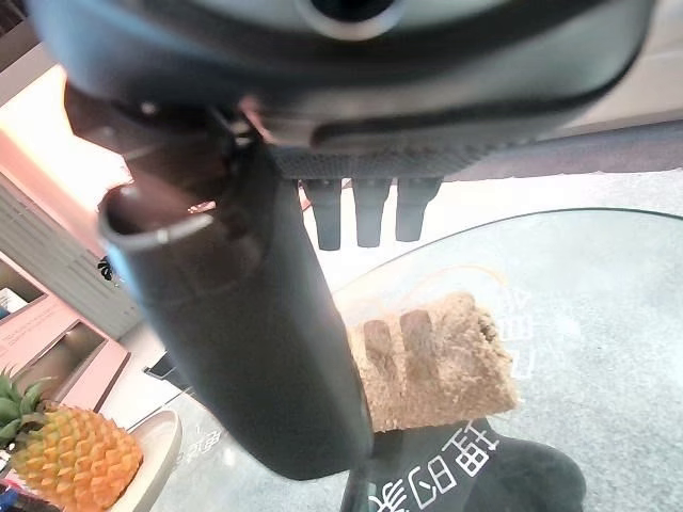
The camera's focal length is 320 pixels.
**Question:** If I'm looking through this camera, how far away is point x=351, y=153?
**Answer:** That's 6.5 centimeters.

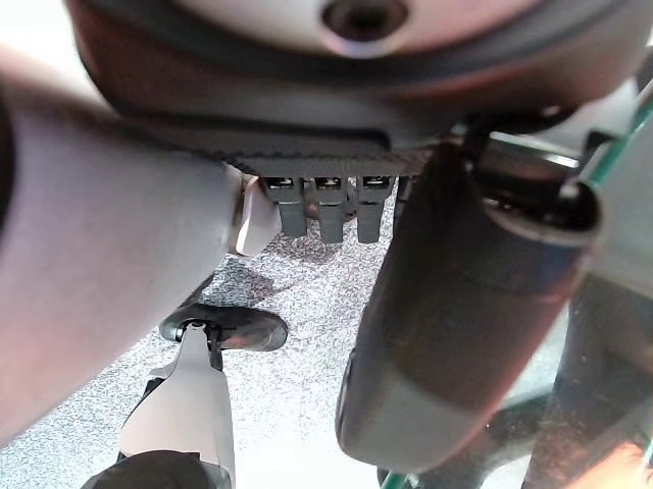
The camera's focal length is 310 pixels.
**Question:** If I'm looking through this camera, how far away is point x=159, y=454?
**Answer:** That's 24.6 centimeters.

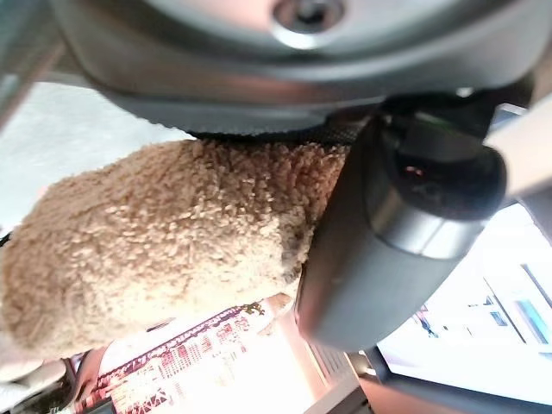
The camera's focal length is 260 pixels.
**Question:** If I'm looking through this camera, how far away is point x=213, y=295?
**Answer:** That's 9.1 centimeters.

